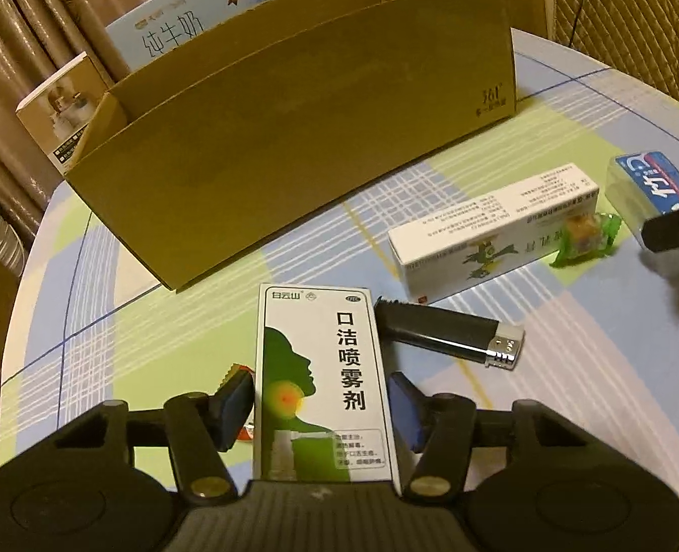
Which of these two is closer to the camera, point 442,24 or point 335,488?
point 335,488

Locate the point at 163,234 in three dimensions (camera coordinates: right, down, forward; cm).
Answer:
(-11.8, -2.9, 23.5)

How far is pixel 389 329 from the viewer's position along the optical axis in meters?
0.191

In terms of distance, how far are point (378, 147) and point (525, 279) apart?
0.452 feet

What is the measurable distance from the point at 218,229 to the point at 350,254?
93mm

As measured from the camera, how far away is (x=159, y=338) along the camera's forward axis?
248mm

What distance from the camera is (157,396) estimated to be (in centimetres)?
21.6

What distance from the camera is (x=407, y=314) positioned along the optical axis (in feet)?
0.629

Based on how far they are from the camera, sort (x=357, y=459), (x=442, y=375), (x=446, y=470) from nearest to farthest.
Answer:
(x=446, y=470), (x=357, y=459), (x=442, y=375)

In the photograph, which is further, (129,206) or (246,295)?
(246,295)

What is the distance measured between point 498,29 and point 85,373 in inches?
16.71

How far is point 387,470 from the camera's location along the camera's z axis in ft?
0.384

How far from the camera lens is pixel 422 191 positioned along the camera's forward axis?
26.3 centimetres

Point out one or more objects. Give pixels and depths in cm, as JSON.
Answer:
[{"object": "white-and-green spray carton", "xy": [324, 386], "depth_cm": 14.0}]

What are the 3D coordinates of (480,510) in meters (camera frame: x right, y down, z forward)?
(0.024, 0.039, 0.051)

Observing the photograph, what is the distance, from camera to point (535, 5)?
694mm

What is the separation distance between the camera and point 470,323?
17.8 centimetres

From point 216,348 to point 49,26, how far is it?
1.407 metres
